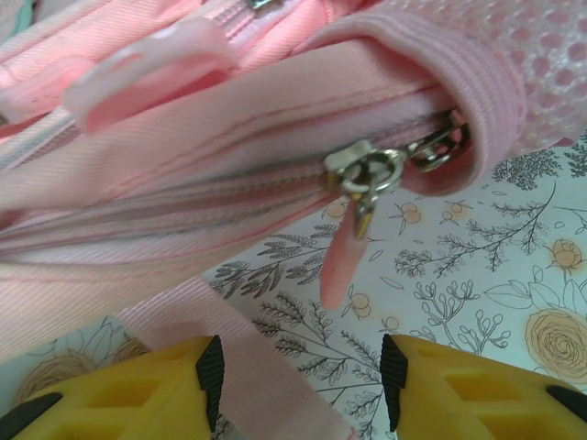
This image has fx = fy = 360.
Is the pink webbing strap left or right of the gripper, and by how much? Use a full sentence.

Compared with the fingertips, the pink webbing strap sits off to the side by 1.5 cm to the left.

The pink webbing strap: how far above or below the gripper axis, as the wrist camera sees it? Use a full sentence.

In the eye-in-hand camera, the up/down gap between the gripper's aim and the pink webbing strap is 8.1 cm down.

